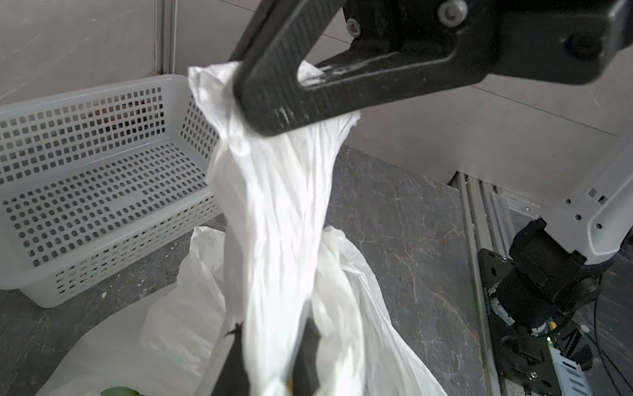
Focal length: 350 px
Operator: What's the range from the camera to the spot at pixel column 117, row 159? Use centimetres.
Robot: Around 52.5 centimetres.
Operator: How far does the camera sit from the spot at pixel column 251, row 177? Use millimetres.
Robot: 82 millimetres.
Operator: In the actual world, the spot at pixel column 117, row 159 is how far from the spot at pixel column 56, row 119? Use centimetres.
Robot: Roughly 10.7 centimetres.
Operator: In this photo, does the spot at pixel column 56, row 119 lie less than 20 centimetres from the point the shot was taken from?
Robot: nope
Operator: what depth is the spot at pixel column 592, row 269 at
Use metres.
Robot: The depth is 0.438 metres.
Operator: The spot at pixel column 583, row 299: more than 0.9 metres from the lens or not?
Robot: nope
